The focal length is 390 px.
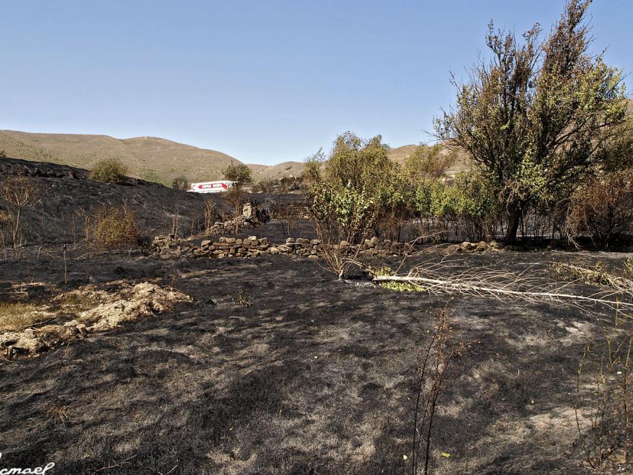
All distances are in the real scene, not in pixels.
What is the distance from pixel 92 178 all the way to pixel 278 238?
11.6 meters

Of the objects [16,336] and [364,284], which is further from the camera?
[364,284]

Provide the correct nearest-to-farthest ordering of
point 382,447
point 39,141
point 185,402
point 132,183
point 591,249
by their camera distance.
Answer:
1. point 382,447
2. point 185,402
3. point 591,249
4. point 132,183
5. point 39,141

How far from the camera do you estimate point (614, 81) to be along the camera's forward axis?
31.1 ft

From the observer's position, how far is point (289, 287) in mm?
7664

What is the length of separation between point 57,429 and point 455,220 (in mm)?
10981

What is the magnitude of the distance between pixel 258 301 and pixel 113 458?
12.6ft

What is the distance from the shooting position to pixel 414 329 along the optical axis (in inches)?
187

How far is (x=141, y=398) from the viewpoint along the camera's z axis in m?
3.80

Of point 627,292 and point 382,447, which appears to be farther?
point 627,292

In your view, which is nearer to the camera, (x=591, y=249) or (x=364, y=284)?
(x=364, y=284)

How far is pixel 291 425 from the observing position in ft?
10.6

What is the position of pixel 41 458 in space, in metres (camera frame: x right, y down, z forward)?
(-2.03, 1.64, 3.01)

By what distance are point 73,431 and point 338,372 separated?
2.33 metres

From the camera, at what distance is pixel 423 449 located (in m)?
2.81

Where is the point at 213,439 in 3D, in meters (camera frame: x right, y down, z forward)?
(-0.80, 1.58, 3.14)

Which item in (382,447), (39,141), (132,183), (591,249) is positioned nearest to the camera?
(382,447)

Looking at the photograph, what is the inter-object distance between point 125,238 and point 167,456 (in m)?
10.3

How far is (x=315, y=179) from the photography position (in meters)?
13.2

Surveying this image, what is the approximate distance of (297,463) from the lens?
9.27ft

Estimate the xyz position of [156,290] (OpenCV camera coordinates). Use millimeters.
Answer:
(-2810, 938, 7078)

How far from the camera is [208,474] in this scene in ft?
9.20

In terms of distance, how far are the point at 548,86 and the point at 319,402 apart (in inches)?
407
